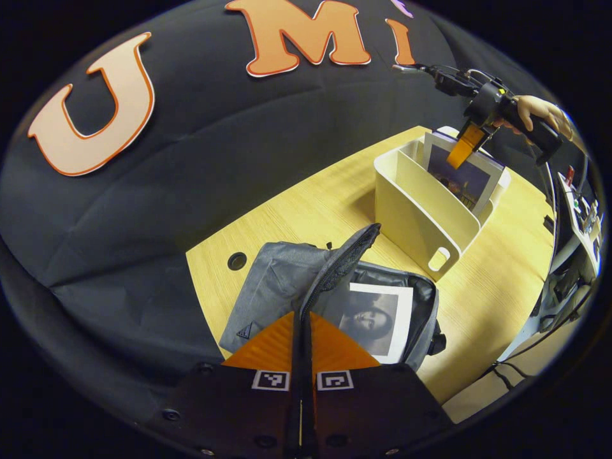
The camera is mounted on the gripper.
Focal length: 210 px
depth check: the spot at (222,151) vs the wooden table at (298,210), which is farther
Out of the spot at (222,151) and the wooden table at (298,210), the one further from the camera is the wooden table at (298,210).
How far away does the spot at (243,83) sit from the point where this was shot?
The distance from the camera to the spot at (243,83) comes out to 0.281 m.
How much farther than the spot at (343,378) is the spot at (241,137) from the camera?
The spot at (241,137) sits deeper in the scene than the spot at (343,378), by 0.322 m.
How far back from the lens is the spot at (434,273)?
The estimated depth of the spot at (434,273) from the camera is 0.350 m.
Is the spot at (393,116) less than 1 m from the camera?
yes
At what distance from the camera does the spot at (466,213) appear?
The spot at (466,213) sits 0.300 m from the camera.
